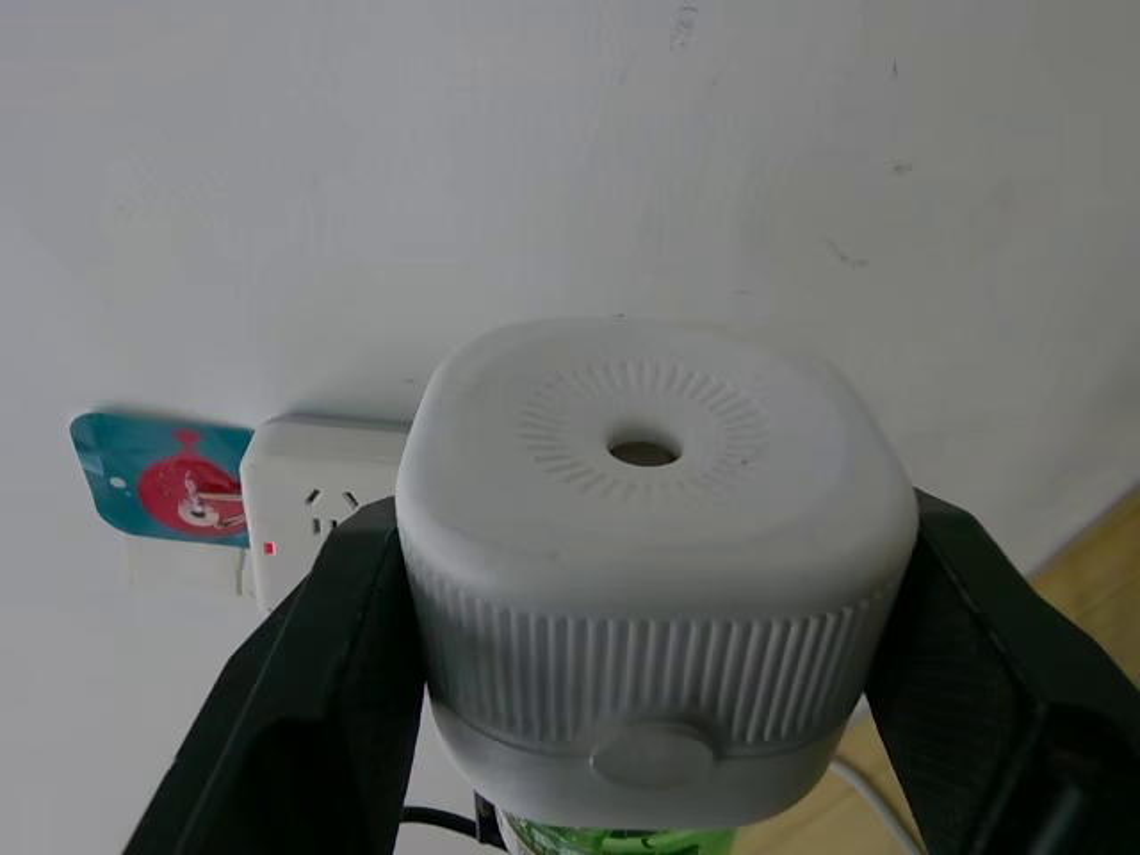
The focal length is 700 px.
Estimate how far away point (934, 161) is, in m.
0.20
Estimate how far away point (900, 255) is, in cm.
22.7
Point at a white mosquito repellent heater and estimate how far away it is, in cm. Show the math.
Location: (659, 517)
Endpoints: (410, 573), (900, 573)
Apparent span = 900 − 410 = 490 px
True span ≈ 4.9 cm
Distance = focal length × true span ÷ apparent span = 700 × 4.9 ÷ 490 = 7.0 cm
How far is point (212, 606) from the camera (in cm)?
37.0
